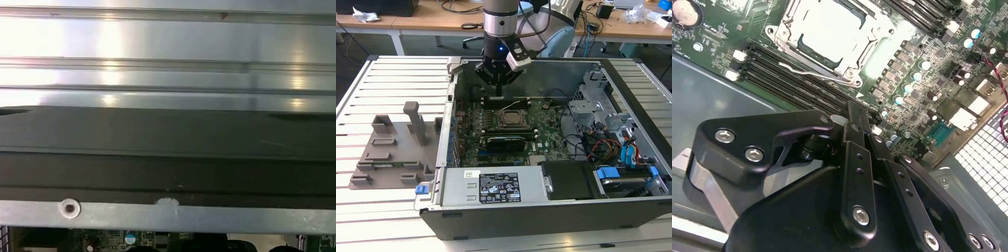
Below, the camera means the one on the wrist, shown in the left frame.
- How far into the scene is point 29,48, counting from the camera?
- Roughly 24.3 cm
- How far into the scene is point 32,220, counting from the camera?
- Roughly 7.4 cm
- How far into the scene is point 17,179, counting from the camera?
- Roughly 7.2 cm
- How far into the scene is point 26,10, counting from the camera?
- Roughly 23.9 cm
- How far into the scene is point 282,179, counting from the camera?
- Roughly 6.8 cm
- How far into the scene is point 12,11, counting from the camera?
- Roughly 23.8 cm
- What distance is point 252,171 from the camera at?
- Roughly 6.9 cm
